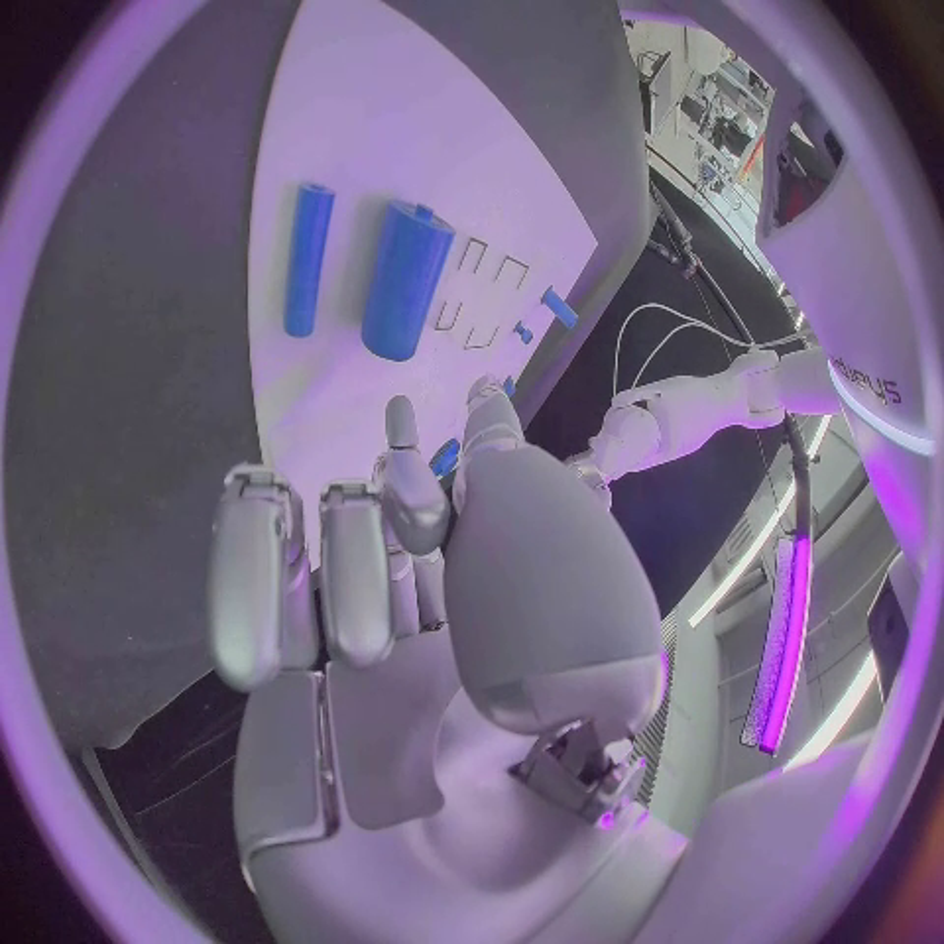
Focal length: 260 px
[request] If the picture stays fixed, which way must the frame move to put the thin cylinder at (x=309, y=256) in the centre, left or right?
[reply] Left.
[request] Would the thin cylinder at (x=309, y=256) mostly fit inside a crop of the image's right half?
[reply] No.
